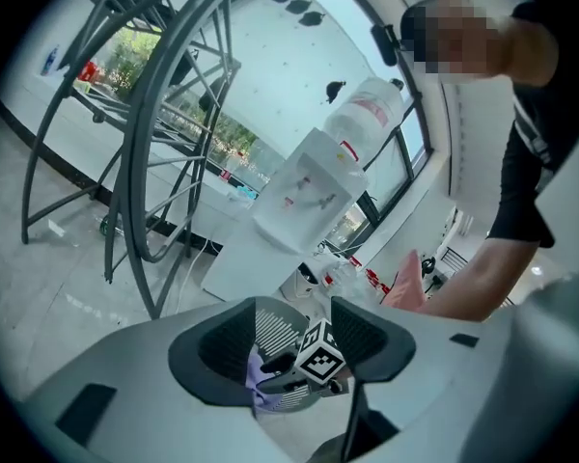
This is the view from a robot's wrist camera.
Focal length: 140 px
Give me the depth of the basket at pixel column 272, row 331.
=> About 47 centimeters from the camera.
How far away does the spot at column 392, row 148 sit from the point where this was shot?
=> Somewhere near 121 centimeters.
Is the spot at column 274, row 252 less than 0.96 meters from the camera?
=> yep
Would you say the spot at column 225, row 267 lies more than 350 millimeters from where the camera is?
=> yep
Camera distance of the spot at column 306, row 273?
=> Around 109 centimeters.
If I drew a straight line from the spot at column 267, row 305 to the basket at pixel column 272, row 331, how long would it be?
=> Estimated: 13 centimeters.
